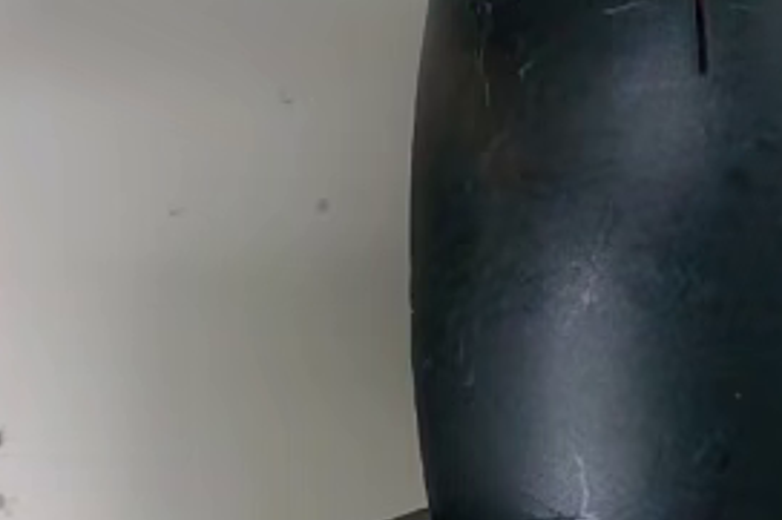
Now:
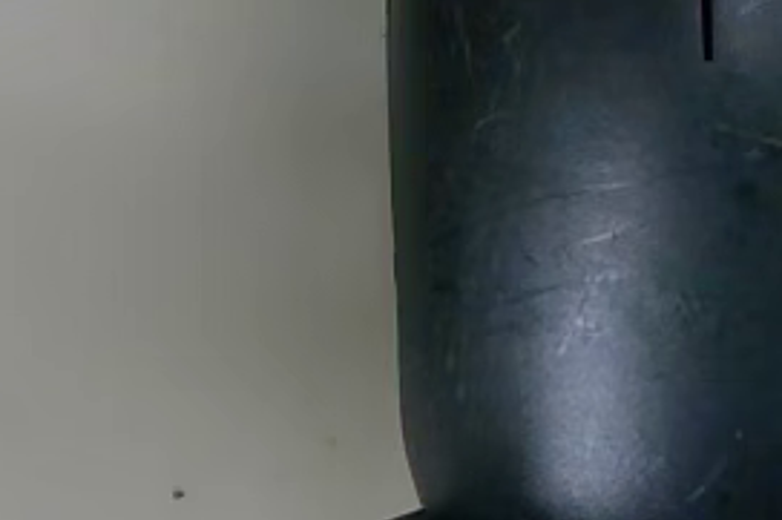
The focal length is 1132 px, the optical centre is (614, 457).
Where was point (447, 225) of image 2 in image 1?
on the gripper
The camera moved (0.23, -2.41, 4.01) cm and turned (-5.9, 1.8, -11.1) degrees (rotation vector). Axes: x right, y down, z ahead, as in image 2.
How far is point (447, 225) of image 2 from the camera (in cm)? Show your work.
In image 1: it moves with the camera, so can't triangulate
Estimated depth ≈ 8.9 cm
